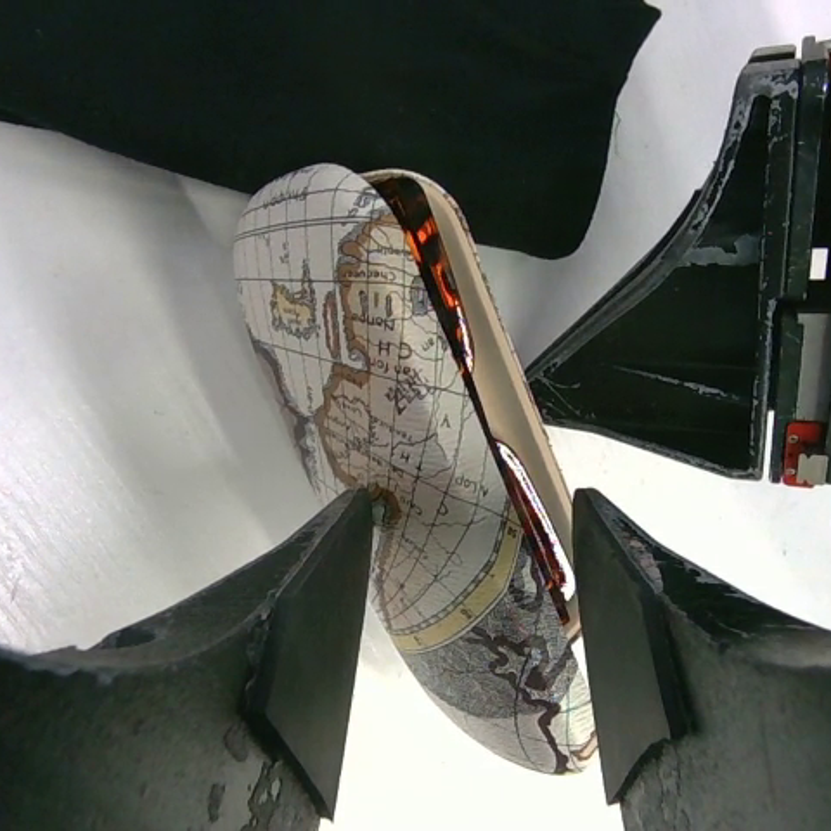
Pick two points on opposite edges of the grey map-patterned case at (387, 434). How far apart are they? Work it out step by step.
Real size ≈ 14.0 cm
Edge pixels: (283, 179), (522, 764)
Size in pixels = √((522 - 283)² + (764 - 179)²) = 632 px
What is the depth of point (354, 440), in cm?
14.0
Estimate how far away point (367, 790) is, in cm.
20.9
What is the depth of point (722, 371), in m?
0.172
